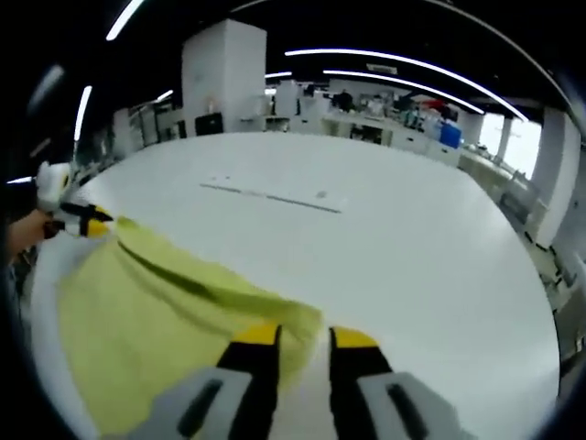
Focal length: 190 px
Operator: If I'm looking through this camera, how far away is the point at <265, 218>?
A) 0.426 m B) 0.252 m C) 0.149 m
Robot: B
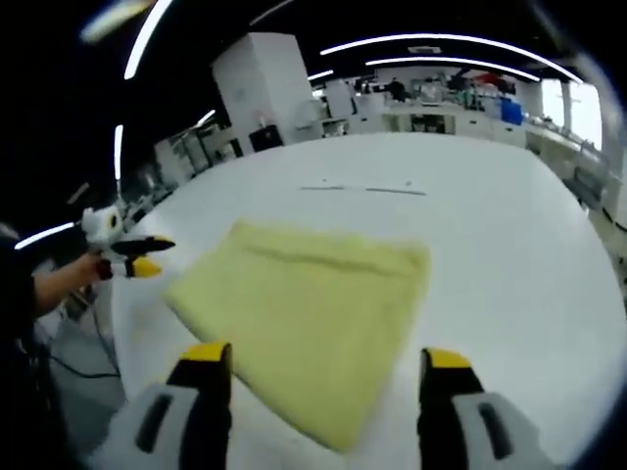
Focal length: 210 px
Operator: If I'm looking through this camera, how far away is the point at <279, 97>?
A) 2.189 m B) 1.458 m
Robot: A
